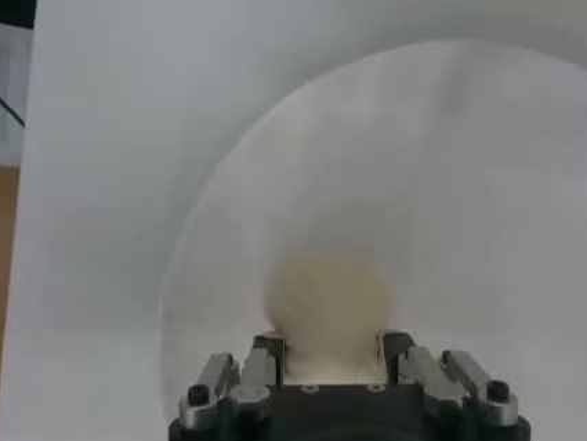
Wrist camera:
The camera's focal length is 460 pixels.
Q: From the camera, how far is the surface at column 94, row 350 (centimetres)?
A: 24.8
Q: Does the surface at column 397, row 260 appear deeper in the image than the surface at column 26, row 3?
A: no
Q: Distance of the surface at column 254, row 423 from the lens (centimetres)?
A: 14.4
